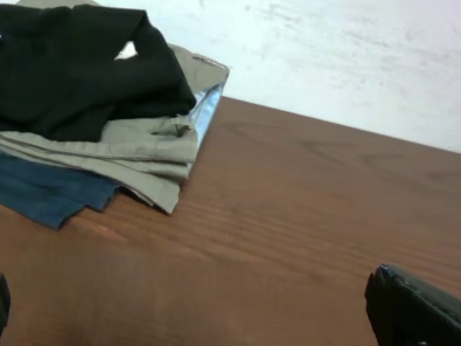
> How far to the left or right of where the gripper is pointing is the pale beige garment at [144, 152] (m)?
left 0.039
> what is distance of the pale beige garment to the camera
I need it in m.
0.335
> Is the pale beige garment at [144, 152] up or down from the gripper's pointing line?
down
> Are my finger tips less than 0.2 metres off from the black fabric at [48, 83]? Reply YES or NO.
NO
